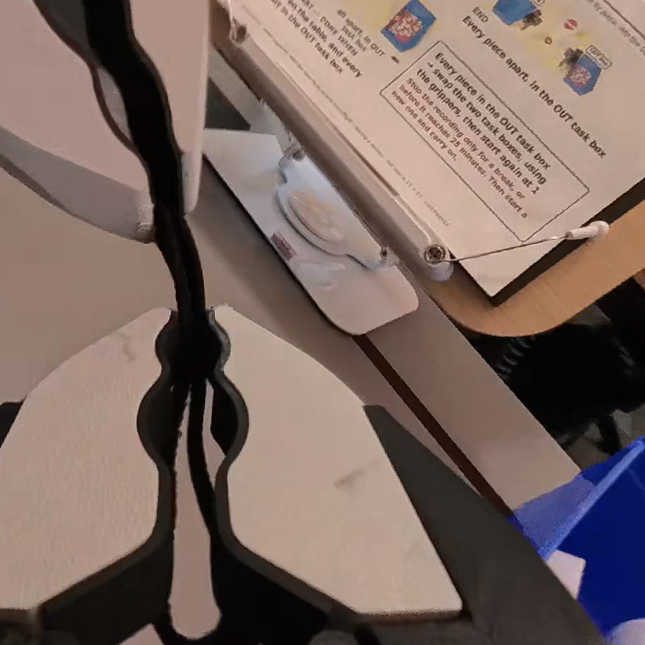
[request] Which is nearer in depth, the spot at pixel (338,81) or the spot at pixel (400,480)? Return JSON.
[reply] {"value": "spot at pixel (400,480)"}
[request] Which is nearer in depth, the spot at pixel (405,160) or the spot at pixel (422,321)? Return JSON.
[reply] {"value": "spot at pixel (405,160)"}
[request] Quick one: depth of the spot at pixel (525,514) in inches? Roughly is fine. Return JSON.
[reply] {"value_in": 15}
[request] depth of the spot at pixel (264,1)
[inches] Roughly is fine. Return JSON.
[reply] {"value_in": 14}
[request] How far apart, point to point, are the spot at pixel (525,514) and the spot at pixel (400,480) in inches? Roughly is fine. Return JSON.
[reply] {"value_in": 13}
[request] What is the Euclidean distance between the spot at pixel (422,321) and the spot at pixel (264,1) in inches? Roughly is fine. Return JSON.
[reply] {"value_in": 12}
